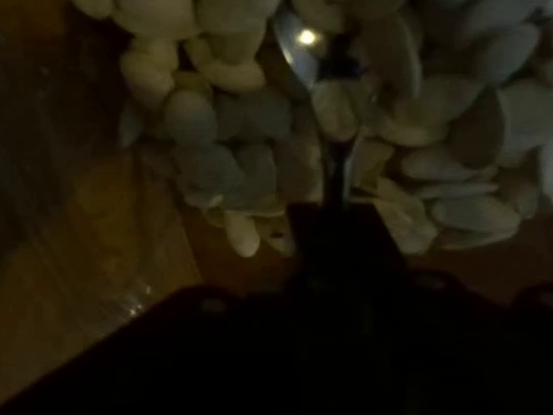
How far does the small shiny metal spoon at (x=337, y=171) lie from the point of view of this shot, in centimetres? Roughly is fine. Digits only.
16
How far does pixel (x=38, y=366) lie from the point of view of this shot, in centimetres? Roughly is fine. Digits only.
19
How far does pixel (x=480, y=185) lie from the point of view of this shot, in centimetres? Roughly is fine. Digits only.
18
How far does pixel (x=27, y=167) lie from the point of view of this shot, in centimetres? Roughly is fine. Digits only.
17
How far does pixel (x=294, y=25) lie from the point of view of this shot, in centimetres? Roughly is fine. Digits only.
14
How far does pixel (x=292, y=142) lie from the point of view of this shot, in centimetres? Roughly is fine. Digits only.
17
